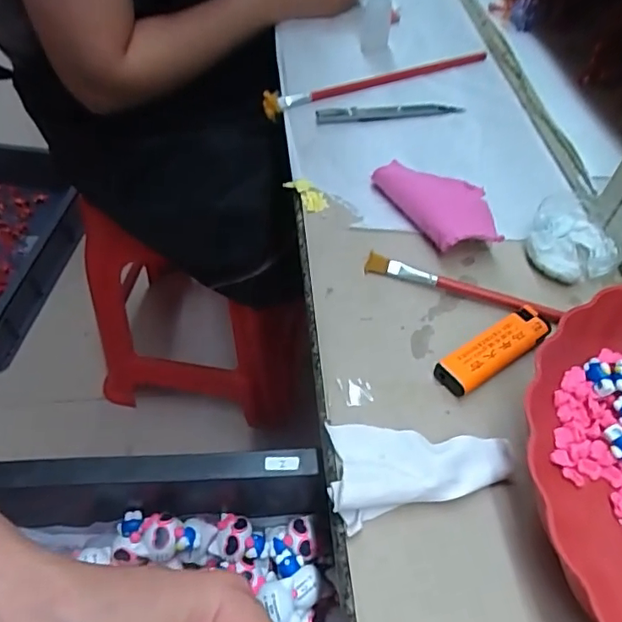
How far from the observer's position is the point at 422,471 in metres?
0.264

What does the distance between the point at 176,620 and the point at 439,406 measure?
0.584ft

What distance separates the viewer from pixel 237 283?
0.730 meters

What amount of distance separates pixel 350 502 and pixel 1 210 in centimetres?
137.2

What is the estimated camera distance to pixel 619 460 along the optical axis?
0.282m

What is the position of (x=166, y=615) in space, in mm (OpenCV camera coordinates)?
(-50, 106, 186)

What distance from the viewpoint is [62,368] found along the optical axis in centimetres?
118.8

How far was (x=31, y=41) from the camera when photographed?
0.530 meters

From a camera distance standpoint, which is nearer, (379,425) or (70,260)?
(379,425)

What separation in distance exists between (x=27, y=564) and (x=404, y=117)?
1.450ft

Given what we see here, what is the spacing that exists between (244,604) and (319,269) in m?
0.222

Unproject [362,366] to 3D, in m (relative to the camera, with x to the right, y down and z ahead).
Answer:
(0.031, 0.033, 0.320)

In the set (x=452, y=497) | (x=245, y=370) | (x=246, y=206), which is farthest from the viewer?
(x=245, y=370)

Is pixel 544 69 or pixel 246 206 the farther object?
pixel 246 206

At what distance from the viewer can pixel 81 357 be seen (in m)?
1.179

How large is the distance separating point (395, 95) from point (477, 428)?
1.125 ft

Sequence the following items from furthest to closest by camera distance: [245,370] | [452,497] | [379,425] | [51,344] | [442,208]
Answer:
[51,344]
[245,370]
[442,208]
[379,425]
[452,497]

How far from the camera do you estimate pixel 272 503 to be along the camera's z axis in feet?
1.138

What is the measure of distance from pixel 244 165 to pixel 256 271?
133mm

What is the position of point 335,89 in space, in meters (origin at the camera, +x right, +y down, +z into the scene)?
(0.024, -0.210, 0.508)

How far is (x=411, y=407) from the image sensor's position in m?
0.304

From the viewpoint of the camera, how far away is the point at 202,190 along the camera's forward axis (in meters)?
0.651
